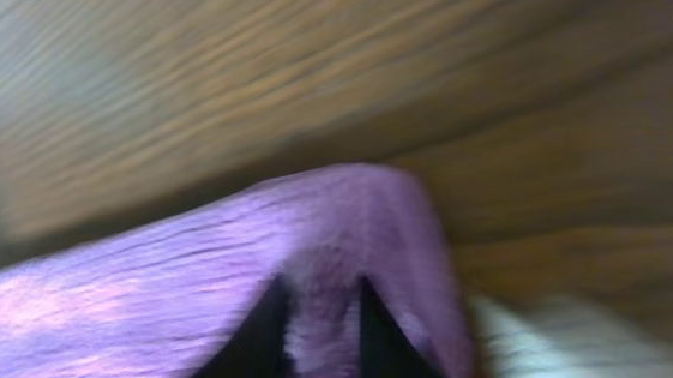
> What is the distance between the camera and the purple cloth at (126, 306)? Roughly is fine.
Approximately 0.16m.
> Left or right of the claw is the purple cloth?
Left.
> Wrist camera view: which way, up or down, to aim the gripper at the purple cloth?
Down.
